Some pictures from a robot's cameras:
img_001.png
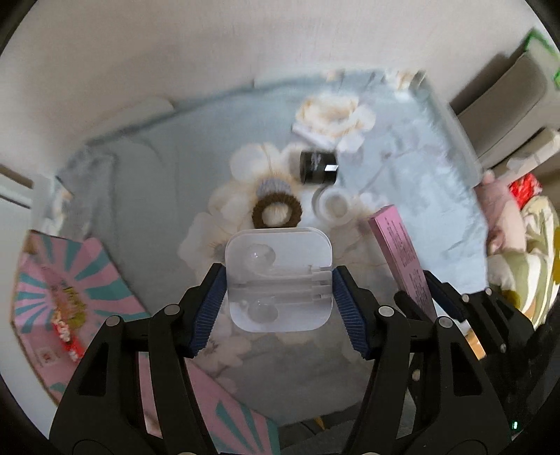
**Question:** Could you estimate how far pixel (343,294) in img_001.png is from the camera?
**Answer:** 10.2 cm.

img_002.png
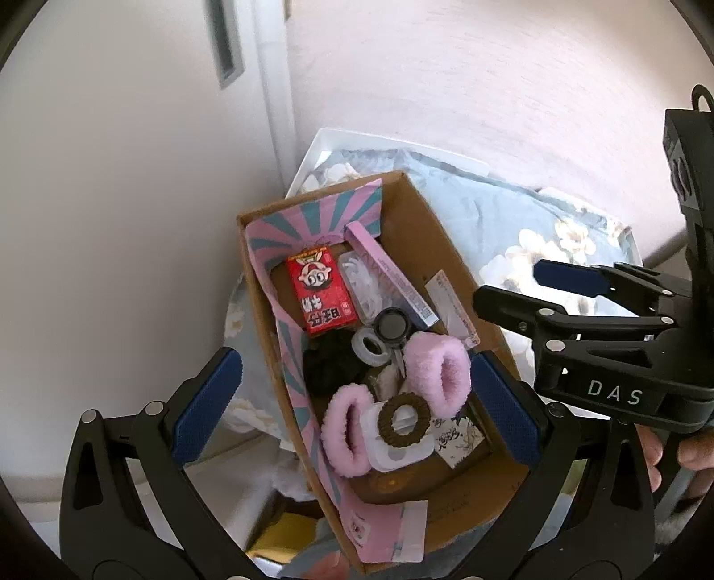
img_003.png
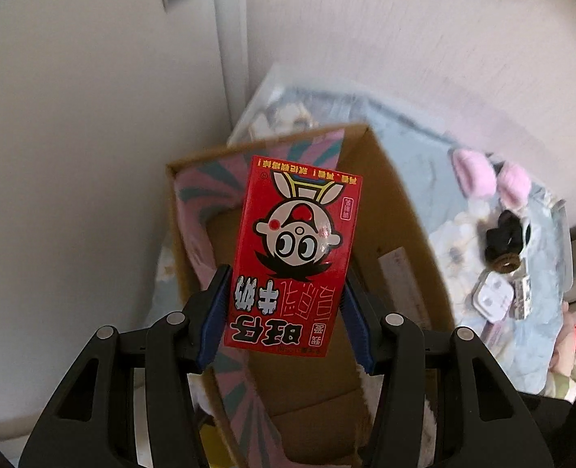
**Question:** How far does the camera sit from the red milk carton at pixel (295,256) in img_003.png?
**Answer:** 9.9 cm.

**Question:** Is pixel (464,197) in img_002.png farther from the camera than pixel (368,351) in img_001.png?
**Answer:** Yep.

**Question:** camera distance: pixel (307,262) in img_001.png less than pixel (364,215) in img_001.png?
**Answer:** Yep.

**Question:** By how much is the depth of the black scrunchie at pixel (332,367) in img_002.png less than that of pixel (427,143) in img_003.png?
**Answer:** 8.3 cm.

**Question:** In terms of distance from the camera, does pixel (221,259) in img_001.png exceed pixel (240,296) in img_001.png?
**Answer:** Yep.

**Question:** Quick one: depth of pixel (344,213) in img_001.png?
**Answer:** 23.7 cm.

